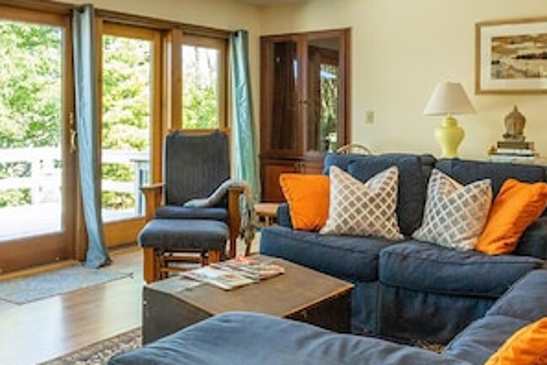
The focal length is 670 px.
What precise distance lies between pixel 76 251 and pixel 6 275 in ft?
2.21

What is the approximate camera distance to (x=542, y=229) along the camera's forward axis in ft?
12.0

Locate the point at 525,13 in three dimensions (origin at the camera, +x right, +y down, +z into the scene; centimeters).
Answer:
(199, -137, 571)

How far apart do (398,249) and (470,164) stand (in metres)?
0.81

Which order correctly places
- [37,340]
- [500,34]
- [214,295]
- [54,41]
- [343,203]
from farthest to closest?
1. [500,34]
2. [54,41]
3. [343,203]
4. [37,340]
5. [214,295]

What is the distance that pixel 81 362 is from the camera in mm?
3090

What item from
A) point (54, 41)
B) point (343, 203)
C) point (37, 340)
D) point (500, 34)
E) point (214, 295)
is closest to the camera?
point (214, 295)

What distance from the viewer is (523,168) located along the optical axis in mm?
3942

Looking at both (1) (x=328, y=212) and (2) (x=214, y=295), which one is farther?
(1) (x=328, y=212)

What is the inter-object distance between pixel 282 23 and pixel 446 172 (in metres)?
3.29

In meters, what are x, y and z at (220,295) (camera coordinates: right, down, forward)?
(-0.23, 0.46, 2.81)

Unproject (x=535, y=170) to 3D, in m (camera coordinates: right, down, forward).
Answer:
(1.38, -0.08, 3.91)

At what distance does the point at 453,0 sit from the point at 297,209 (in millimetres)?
2879

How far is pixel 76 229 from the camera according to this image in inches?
202

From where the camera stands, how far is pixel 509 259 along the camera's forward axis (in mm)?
3446

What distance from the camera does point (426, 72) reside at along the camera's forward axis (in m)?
6.16

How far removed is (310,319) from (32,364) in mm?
1296

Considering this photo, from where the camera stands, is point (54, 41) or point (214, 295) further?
point (54, 41)

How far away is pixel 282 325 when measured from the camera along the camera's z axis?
2208 millimetres

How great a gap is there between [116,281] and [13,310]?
93 cm

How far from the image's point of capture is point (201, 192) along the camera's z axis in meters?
4.83

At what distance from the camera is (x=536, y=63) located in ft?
18.7

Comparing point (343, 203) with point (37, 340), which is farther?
point (343, 203)
